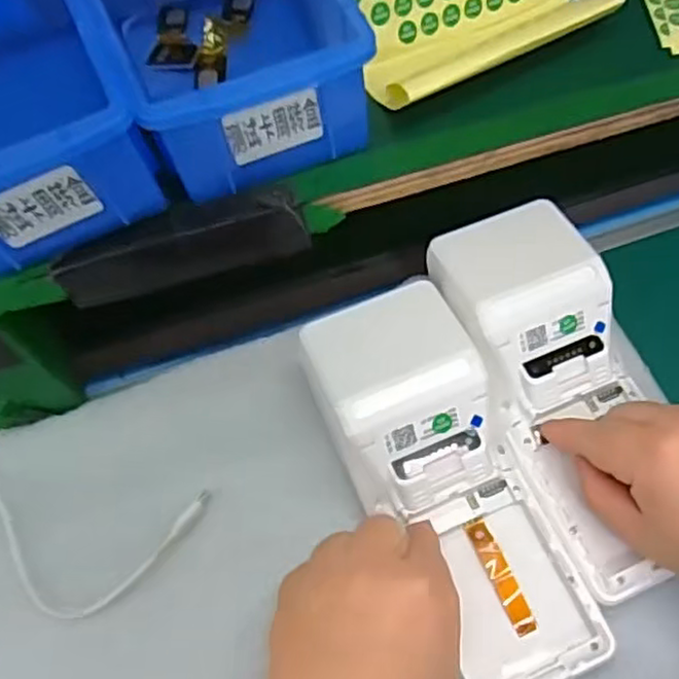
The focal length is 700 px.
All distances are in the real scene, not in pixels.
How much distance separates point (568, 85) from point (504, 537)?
227 millimetres

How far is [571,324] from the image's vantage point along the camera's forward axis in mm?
342

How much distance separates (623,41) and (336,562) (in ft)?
0.958

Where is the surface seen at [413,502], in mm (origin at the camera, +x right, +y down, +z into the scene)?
(36, 78, 320)

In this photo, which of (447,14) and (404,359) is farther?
(447,14)

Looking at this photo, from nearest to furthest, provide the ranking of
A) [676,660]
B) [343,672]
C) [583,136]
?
[343,672] < [676,660] < [583,136]

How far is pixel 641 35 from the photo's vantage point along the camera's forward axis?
1.188 ft

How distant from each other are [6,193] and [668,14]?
0.317 meters

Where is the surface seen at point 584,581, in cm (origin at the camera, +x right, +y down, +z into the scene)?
(11.6, 11.5, 30.4)

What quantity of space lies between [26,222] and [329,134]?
12.7cm

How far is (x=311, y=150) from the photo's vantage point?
0.331m

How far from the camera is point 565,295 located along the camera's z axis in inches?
13.37

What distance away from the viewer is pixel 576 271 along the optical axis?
0.342m

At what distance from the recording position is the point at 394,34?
36.3 cm

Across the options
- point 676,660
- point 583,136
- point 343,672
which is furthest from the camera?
point 583,136

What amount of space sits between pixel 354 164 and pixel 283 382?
0.113 meters

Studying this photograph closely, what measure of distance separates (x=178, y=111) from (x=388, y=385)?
13.5 cm

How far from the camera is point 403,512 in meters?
0.323

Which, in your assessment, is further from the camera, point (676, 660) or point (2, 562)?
point (2, 562)

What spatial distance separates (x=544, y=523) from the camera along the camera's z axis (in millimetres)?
323

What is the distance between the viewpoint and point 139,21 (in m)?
0.405

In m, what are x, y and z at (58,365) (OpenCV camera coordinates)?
(-0.157, 0.020, 0.434)
